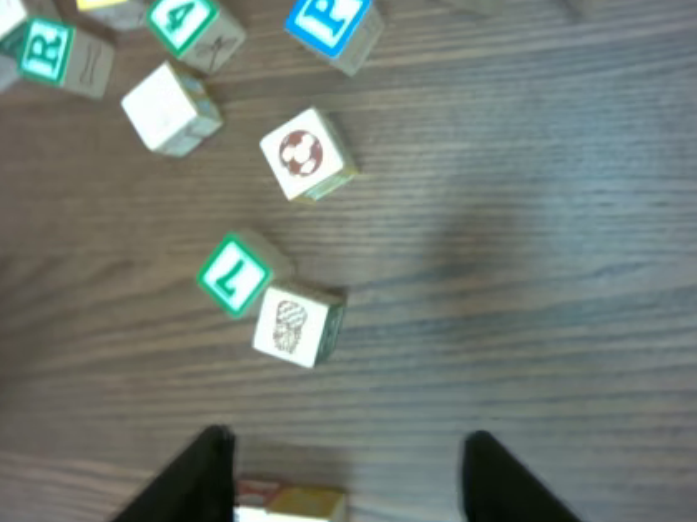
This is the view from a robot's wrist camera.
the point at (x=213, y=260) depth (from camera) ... 0.252m
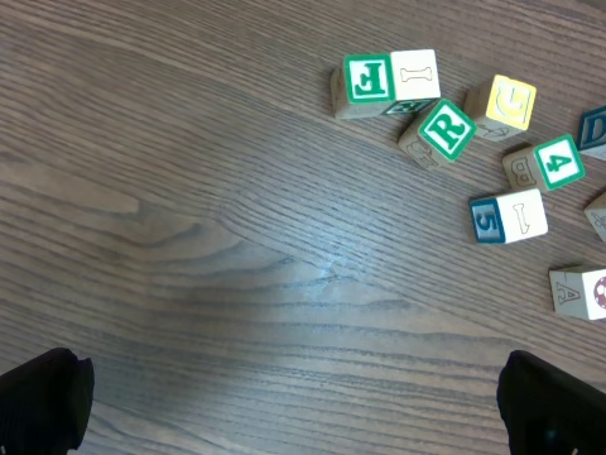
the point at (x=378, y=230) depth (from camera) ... 0.277m
